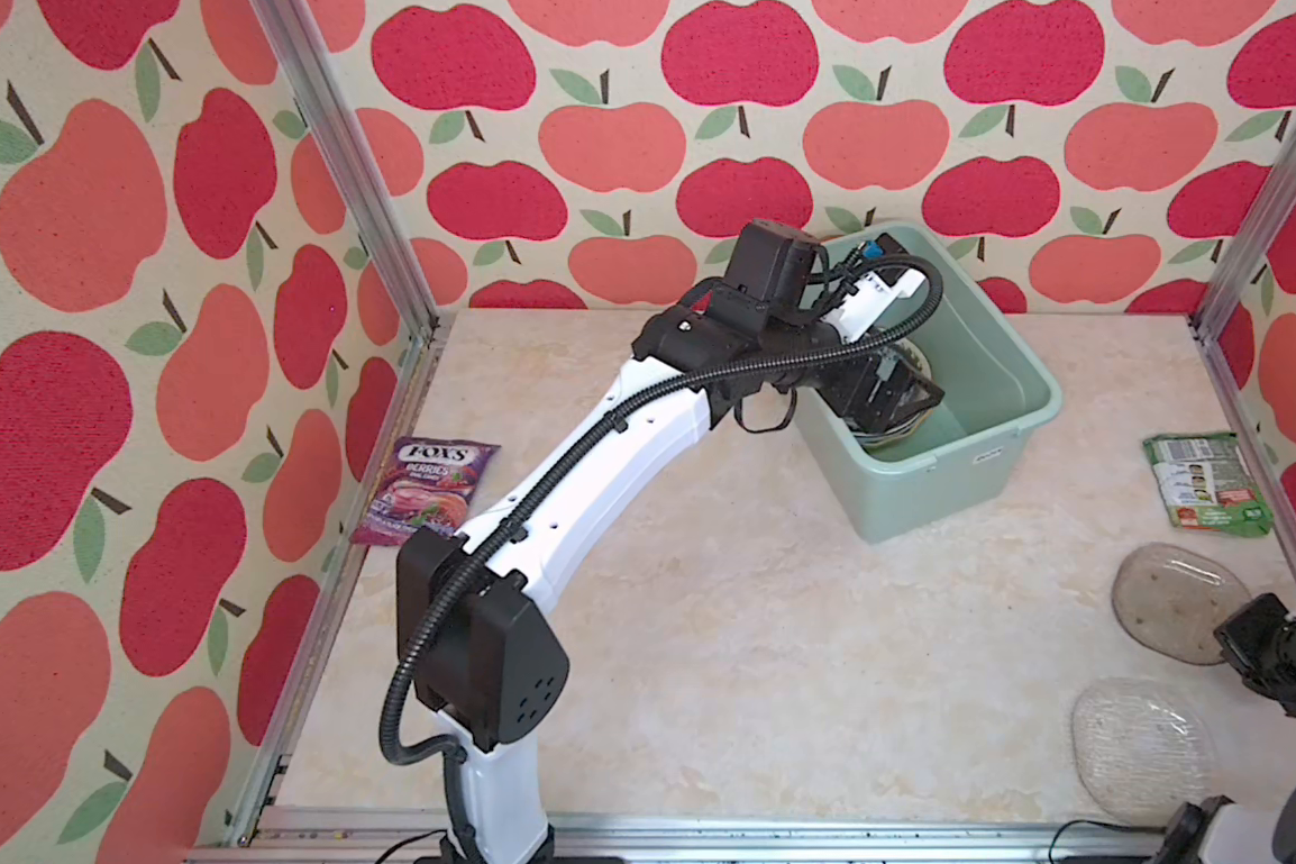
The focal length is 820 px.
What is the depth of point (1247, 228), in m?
1.114
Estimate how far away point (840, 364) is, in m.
0.688
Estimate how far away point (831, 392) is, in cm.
70.7
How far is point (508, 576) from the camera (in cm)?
47.2
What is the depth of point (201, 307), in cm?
78.9
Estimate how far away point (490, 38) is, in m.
0.953
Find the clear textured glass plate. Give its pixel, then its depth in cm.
(1100, 729), 85.4 cm
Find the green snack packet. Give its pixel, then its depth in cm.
(1231, 500), 102.1 cm
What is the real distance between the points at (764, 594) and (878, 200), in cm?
55.0
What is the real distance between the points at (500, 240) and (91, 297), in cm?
55.0
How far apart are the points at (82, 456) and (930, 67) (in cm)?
92.6
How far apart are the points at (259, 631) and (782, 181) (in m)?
0.811
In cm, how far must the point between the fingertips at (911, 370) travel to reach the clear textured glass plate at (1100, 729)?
43.4
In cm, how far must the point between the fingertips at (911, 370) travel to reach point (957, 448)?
13.4
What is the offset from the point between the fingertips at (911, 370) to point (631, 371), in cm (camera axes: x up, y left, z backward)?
-0.7, 22.7, 20.4
